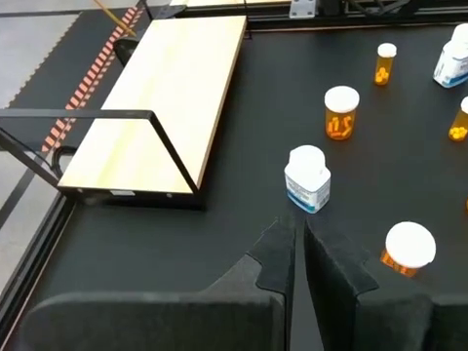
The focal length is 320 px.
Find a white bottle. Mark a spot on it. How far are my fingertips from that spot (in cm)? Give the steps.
Where the fingertips would meet: at (300, 234), depth ~ 11.0 cm
White bottle: at (307, 177), depth ~ 35.0 cm
Ahead = object depth - fingertip depth = 35.0 - 11.0 = 24.0 cm
Right of the fingertips ~ 3.0 cm
Down from the fingertips ~ -2.0 cm
Straight-line distance = sqrt(ahead**2 + right**2 + down**2) = sqrt(24.0**2 + 3.0**2 + (-2.0)**2) = 24.3 cm
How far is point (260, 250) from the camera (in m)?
0.078
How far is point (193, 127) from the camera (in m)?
0.450
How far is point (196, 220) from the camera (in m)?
0.419
